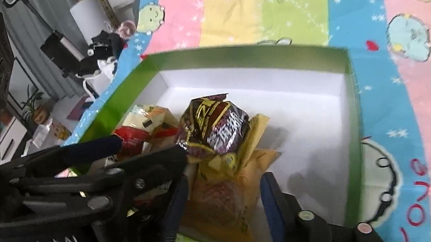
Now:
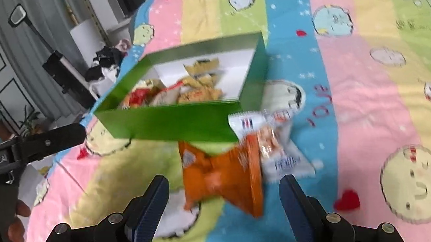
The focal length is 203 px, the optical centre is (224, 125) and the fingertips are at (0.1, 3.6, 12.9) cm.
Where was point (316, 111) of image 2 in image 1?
[411, 214]
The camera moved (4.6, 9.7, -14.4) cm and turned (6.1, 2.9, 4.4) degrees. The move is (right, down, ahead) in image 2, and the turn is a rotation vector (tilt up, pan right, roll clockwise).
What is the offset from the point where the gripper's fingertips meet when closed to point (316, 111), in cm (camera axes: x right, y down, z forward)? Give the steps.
In image 1: (411, 214)
Lens distortion: too large to triangulate
Depth by eye: about 25.4 cm
Right of the camera: about 12.3 cm
Down from the camera: about -1.8 cm
Offset = (right, down, depth) - fingertips = (12.3, -1.8, 25.4) - (0.1, 3.6, 12.9) = (12.2, -5.4, 12.5) cm
Is that point where the fingertips would close? no
